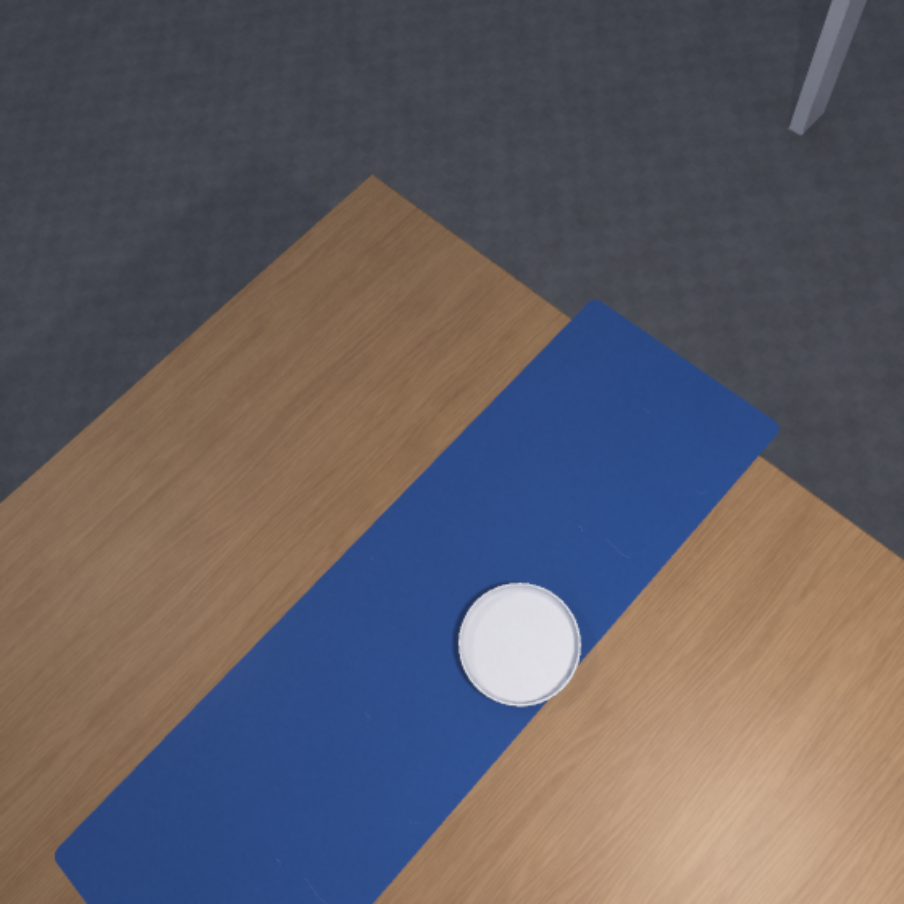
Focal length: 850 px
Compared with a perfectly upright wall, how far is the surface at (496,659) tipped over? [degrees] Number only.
90
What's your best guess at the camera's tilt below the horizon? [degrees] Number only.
66
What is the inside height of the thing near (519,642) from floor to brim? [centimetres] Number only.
1
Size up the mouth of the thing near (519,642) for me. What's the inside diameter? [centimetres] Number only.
9
